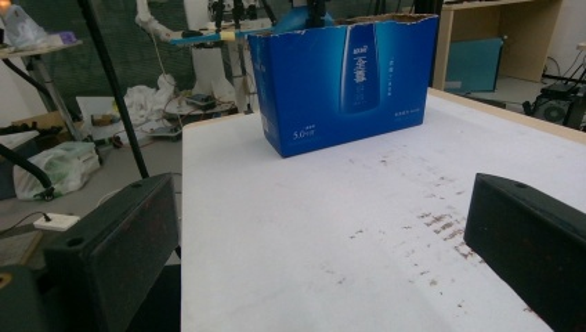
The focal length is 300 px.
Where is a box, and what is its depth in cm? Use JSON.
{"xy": [343, 72], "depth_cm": 40.5}
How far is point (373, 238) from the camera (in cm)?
27.4
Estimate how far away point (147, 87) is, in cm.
294.1
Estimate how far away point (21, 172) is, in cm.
176.5
